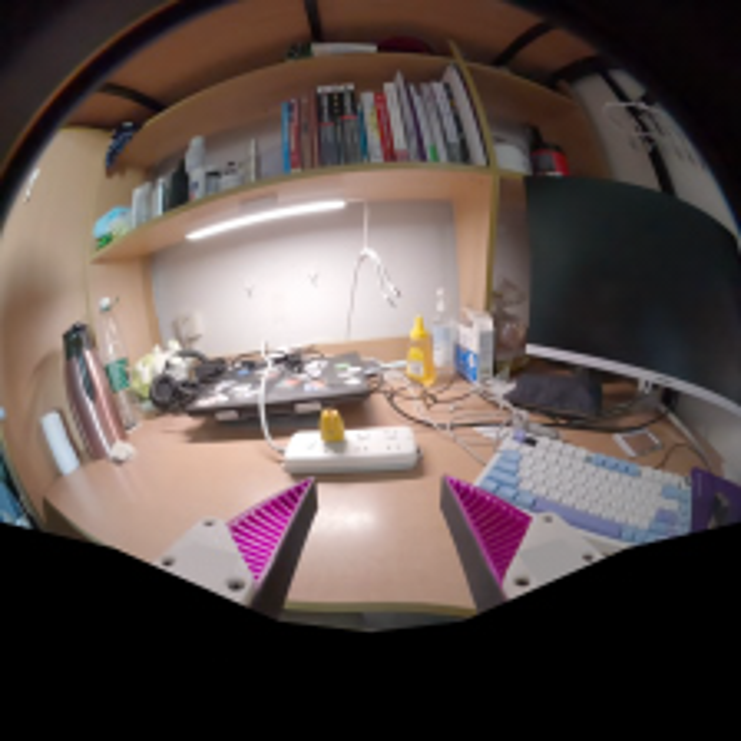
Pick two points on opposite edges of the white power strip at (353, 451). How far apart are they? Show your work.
Physical span: about 17.8 cm
Endpoints: (285, 455), (417, 448)
Apparent span = sqrt((417 - 285)^2 + (455 - 448)^2) = 132 px
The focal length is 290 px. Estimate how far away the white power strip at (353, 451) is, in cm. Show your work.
Depth = focal length * physical span / apparent span = 290 * 17.8 / 132 = 39.1 cm
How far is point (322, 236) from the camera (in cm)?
81.8
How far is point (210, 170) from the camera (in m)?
0.442
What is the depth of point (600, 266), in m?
0.353
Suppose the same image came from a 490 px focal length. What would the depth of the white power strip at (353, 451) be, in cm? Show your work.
Depth = focal length * physical span / apparent span = 490 * 17.8 / 132 = 66.1 cm
